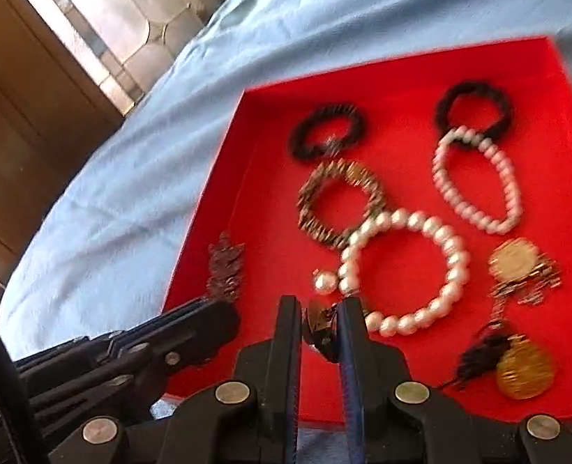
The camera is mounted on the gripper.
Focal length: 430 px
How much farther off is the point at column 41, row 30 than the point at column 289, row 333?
Close to 57.0 centimetres.

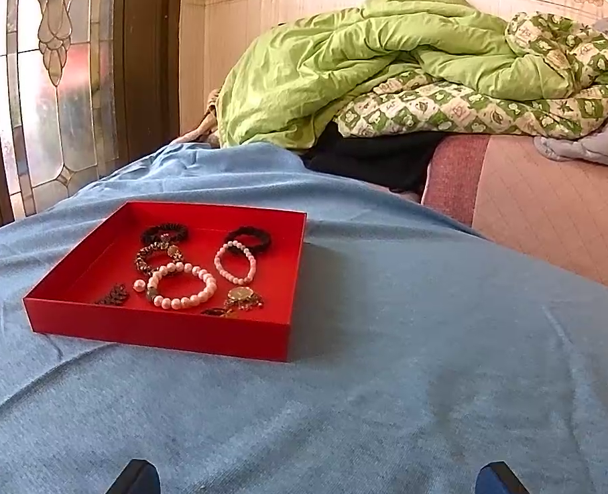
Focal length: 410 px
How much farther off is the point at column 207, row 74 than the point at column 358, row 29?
Close to 56.3 centimetres.

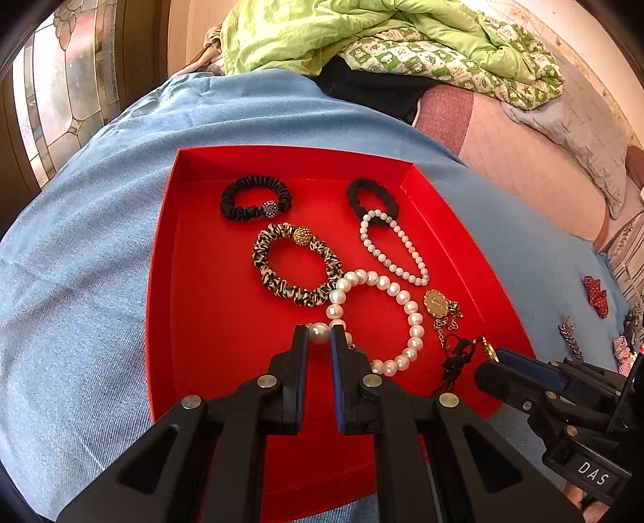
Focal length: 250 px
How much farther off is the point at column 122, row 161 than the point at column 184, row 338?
Close to 6.3 centimetres.

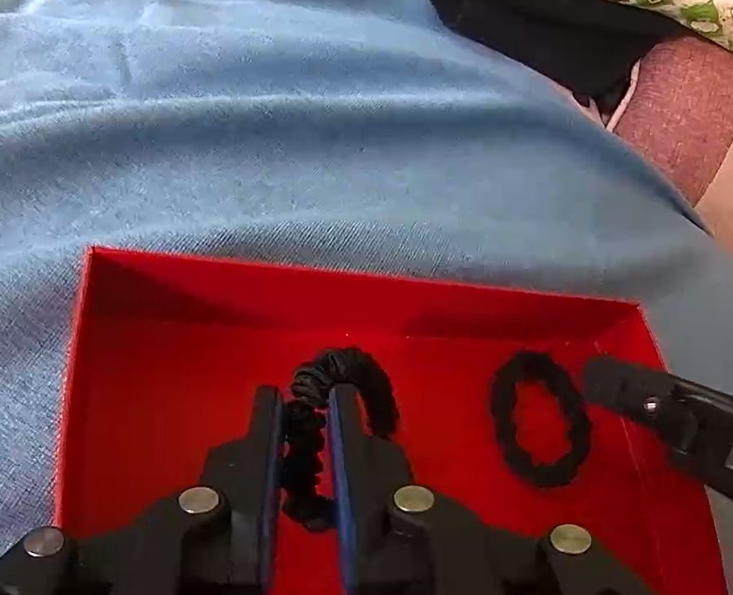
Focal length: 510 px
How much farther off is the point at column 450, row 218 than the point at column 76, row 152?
Close to 7.9 centimetres.

